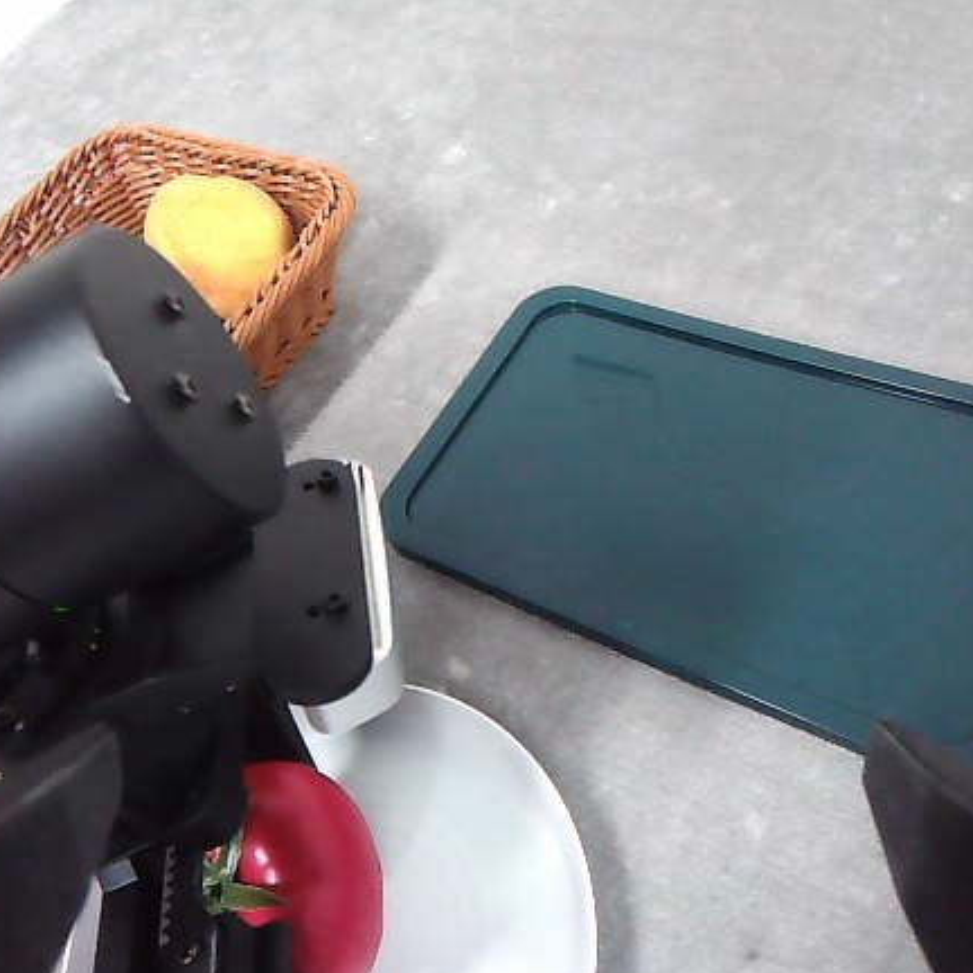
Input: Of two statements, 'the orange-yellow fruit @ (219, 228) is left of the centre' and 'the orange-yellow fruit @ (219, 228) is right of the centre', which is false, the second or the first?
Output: The second
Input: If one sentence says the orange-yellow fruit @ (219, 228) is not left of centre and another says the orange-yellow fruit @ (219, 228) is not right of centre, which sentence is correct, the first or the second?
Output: The second
